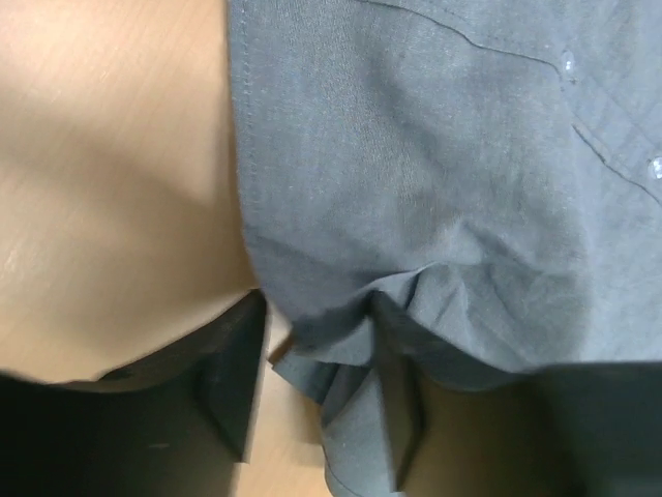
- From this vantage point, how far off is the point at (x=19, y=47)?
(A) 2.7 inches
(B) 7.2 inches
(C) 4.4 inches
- (C)
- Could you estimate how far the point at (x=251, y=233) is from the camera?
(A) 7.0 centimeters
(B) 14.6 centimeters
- (B)
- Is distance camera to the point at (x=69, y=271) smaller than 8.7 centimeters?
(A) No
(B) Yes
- (A)
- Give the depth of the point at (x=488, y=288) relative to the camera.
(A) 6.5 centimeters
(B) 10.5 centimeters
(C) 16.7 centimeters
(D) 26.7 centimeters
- (C)
